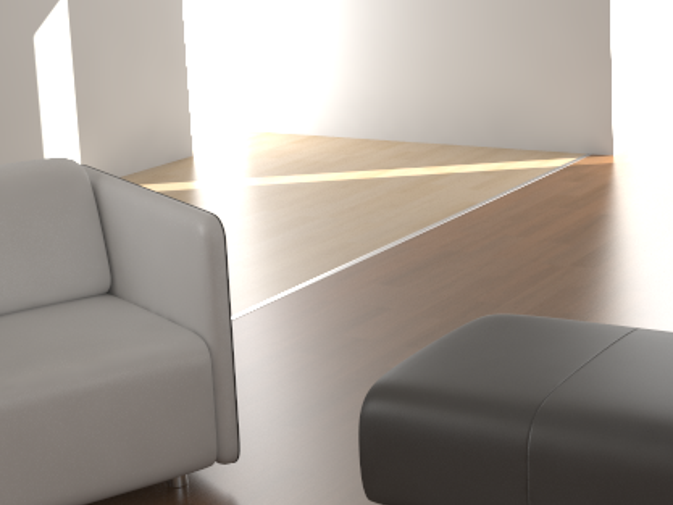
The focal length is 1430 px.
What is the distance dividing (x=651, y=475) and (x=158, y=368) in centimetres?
115

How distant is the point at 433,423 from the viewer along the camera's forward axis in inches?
120

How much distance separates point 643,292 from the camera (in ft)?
15.7

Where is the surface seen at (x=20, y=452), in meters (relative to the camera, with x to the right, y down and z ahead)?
(-0.68, 0.42, 3.18)

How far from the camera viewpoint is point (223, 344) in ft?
11.1

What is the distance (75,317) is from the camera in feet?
11.9

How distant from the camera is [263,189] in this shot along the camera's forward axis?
6.71 m

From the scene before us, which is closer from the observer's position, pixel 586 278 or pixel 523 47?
pixel 586 278

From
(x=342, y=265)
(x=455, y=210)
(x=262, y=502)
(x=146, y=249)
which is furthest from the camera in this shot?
(x=455, y=210)

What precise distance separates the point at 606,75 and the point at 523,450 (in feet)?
14.1

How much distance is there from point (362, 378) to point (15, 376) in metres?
1.24

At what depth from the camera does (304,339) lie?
179 inches

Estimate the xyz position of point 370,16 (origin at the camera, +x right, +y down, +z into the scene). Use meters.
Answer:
(0.18, -1.27, 7.62)

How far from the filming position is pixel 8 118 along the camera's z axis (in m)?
6.53

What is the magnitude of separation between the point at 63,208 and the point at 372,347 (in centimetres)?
111

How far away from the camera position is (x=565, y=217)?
587cm

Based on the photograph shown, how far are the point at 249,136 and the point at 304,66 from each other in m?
0.51

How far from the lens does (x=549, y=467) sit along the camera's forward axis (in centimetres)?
290

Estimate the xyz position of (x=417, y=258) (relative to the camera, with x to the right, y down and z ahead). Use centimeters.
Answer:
(30, 2, 537)

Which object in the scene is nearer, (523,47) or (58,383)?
(58,383)

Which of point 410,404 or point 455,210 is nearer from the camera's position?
point 410,404

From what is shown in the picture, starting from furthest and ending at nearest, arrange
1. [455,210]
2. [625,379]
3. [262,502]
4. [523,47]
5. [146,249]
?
[523,47] > [455,210] > [146,249] > [262,502] > [625,379]

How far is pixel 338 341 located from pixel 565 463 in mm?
1687
